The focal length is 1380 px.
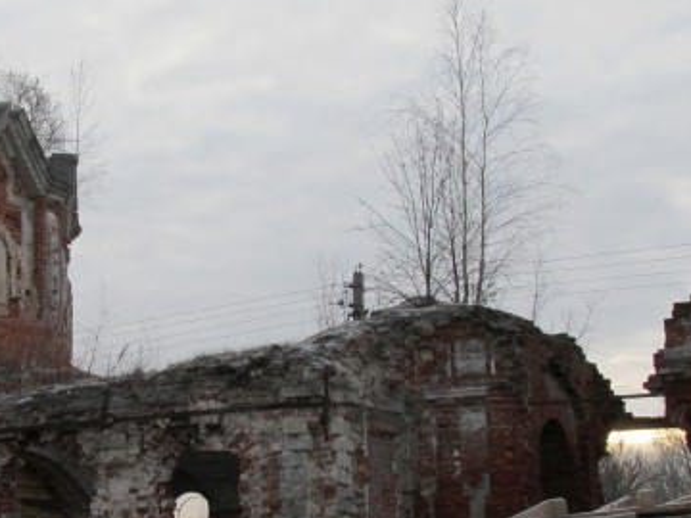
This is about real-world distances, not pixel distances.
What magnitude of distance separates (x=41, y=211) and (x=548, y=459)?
28.9 feet

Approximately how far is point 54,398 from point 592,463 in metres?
7.58

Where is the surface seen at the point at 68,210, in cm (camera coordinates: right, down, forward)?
(-455, -81, 2244)

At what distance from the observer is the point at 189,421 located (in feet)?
48.0

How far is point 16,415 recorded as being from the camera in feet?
50.8

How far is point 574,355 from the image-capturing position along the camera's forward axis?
19.2m

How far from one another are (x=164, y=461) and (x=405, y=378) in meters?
3.36

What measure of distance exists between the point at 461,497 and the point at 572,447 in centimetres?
272

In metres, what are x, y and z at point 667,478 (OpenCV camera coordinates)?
(10.68, 7.37, 46.76)

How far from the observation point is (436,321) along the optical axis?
16.8 metres

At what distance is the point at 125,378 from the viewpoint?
49.5 ft

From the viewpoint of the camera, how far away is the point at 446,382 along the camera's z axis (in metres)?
16.8

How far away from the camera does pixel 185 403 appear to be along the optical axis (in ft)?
48.0

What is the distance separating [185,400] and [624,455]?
30968 mm

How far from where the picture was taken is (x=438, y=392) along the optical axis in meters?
16.8

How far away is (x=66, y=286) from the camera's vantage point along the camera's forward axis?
22.2m

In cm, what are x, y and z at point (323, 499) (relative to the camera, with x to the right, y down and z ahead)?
(-22, 245, 1393)
